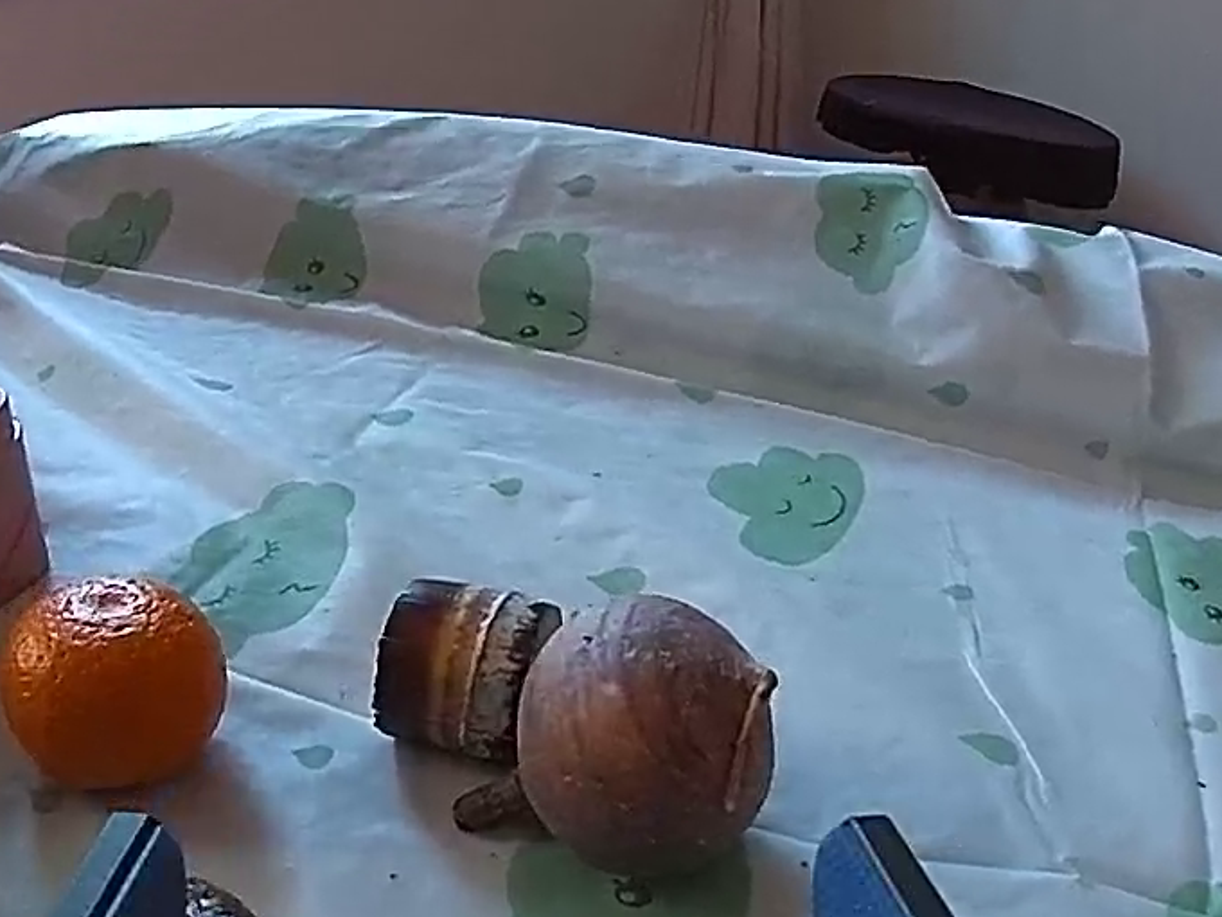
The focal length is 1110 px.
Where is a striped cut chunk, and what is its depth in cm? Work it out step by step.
Location: (464, 662)
Endpoints: (430, 750), (485, 584)
Apparent size = √((485 − 430)² + (750 − 584)²) = 175 px
Actual size ≈ 3.4 cm
Distance = focal length × actual size / apparent size = 1110 × 3.4 / 175 = 21.6 cm
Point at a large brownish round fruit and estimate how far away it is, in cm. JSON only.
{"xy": [647, 734], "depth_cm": 17.3}
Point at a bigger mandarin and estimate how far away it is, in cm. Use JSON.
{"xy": [114, 680], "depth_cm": 19.5}
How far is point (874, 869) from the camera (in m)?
0.10
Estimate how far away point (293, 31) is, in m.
1.44
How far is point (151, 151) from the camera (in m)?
0.45
